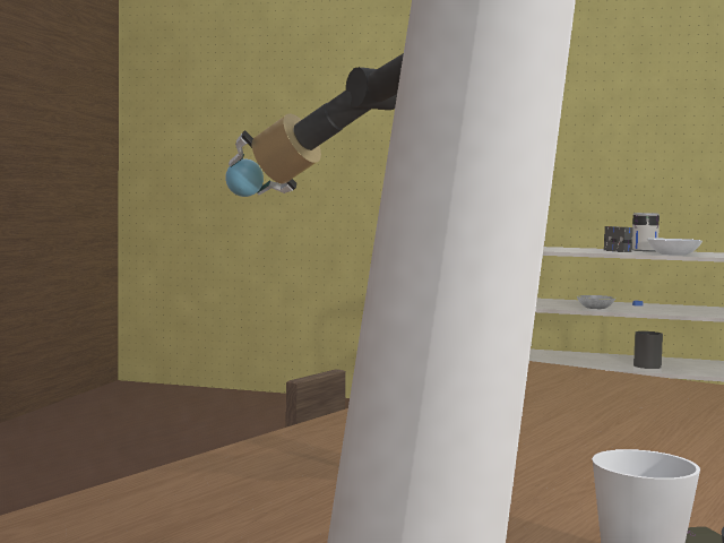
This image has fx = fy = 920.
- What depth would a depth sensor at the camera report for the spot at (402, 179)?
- about 346 millimeters
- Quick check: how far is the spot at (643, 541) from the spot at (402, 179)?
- about 527 millimeters
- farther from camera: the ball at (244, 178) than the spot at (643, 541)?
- yes
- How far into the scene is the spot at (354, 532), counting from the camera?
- about 325 millimeters
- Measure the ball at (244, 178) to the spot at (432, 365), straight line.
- about 1066 millimeters
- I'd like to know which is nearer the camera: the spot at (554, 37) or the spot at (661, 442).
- the spot at (554, 37)
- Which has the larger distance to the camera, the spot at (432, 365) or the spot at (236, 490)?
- the spot at (236, 490)
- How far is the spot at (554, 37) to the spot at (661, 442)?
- about 979 millimeters
